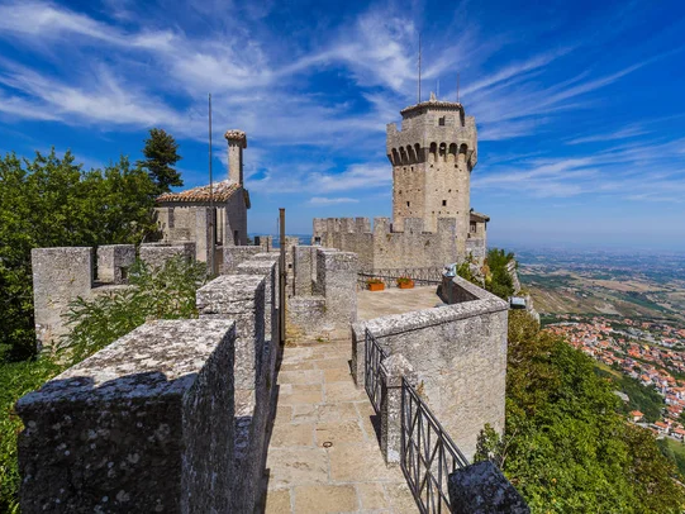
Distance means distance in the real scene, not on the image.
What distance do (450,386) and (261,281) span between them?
4.92 m

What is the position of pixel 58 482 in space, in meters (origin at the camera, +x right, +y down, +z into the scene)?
(-0.78, 0.62, 1.01)

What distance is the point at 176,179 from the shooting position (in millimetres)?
29287

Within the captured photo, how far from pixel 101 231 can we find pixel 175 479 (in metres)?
18.9

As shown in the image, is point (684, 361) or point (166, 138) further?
point (684, 361)

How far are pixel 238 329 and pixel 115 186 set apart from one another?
1937 centimetres

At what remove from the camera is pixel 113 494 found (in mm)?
1027

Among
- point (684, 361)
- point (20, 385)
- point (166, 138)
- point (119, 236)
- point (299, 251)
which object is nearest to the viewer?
point (20, 385)

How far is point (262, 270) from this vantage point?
487 cm

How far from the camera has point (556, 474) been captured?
790cm

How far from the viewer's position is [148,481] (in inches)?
40.7

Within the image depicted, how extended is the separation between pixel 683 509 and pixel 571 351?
5433mm

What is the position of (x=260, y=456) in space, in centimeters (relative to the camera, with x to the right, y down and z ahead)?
(-85, 207, 380)

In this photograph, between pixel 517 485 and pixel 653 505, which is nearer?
pixel 517 485

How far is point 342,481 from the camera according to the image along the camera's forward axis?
12.4ft

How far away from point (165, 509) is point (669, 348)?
80452 mm

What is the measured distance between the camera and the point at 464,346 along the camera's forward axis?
7.12 m

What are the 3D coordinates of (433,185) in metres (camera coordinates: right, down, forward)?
(6.90, -5.39, 27.59)

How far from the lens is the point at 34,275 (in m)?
8.41

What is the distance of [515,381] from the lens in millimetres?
10080

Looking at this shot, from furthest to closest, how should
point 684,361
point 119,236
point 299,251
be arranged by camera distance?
point 684,361
point 119,236
point 299,251

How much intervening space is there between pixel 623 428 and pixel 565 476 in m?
7.65

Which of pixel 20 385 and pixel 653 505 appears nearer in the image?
pixel 20 385
